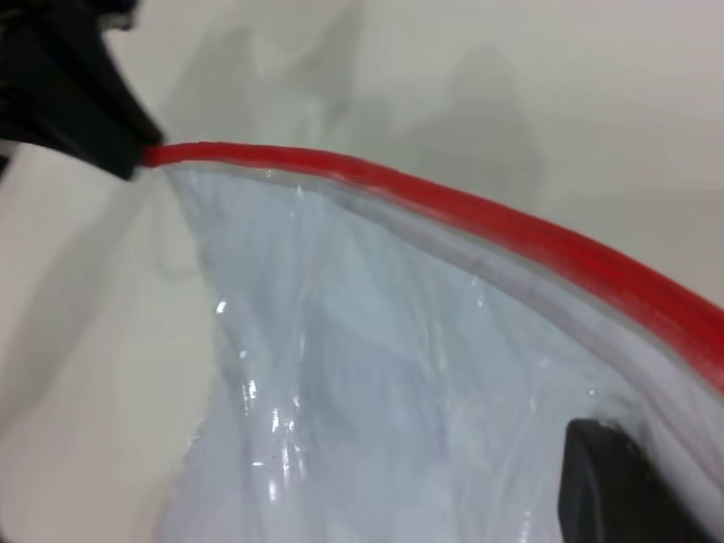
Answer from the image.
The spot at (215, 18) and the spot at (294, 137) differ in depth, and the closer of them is the spot at (294, 137).
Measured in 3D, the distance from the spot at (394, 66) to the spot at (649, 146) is fifteen centimetres.
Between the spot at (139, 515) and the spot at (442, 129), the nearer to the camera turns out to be the spot at (442, 129).
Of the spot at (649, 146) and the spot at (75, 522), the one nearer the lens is the spot at (649, 146).
